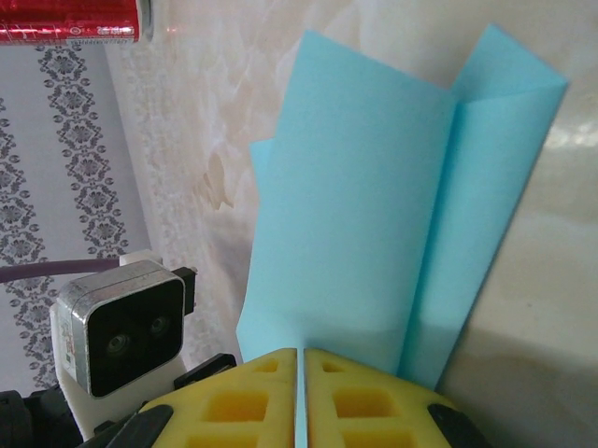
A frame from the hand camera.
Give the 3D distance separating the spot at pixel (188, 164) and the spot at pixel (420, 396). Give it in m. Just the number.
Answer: 0.199
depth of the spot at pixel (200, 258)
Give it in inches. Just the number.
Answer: 10.4
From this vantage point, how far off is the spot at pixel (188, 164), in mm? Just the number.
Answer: 229
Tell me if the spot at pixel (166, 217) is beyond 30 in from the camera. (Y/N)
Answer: N
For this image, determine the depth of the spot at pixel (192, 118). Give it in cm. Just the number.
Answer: 19.5
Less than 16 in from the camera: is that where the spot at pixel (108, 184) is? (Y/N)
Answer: N
